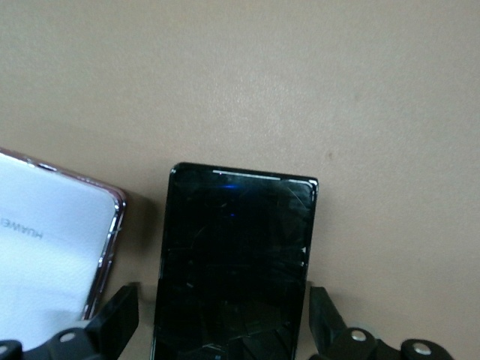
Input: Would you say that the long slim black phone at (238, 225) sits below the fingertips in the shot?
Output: No.
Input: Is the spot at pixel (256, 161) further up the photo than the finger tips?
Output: Yes.
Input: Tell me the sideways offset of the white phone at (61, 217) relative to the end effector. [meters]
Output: Left by 0.071 m.
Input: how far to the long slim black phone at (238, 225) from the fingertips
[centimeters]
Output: About 5.4 cm.
